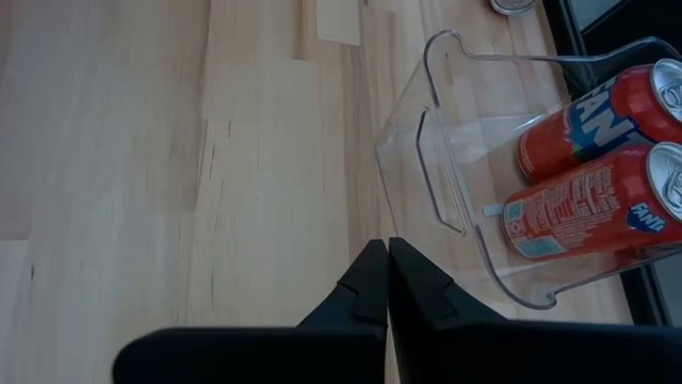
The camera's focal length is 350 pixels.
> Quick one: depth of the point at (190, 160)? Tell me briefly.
I'd estimate 25.4 centimeters.
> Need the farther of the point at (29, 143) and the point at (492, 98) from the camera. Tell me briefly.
The point at (492, 98) sits farther back.
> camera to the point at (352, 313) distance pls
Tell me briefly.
Around 6.1 centimeters.
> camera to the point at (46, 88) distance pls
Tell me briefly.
It's about 24.1 centimeters away.
